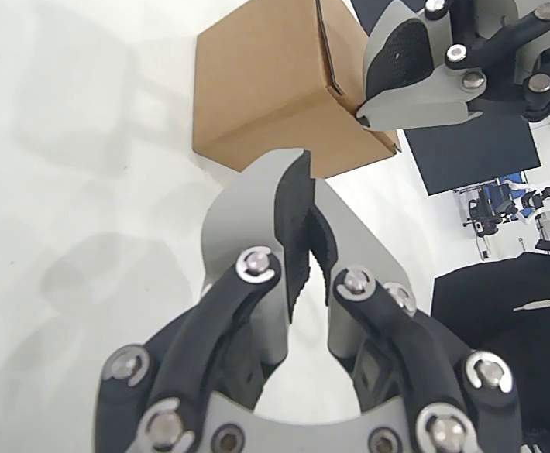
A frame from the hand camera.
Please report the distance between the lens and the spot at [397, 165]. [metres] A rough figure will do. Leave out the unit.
0.50
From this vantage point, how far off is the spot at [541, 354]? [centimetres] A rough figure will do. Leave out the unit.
66
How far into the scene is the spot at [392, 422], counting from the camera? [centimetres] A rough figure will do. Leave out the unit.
6
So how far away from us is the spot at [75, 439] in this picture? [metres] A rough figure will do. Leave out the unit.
0.12
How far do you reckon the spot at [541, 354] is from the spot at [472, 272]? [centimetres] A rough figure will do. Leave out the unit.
21
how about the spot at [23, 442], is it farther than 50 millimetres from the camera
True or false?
true
